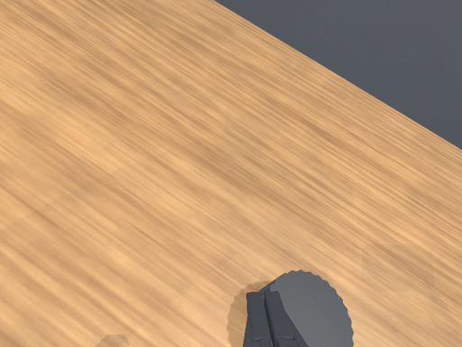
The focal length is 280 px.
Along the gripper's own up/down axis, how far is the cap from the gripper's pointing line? Roughly 4 cm down.
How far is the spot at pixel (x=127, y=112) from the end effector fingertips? Around 22 cm, I'd say.
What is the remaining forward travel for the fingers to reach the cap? About 7 cm.
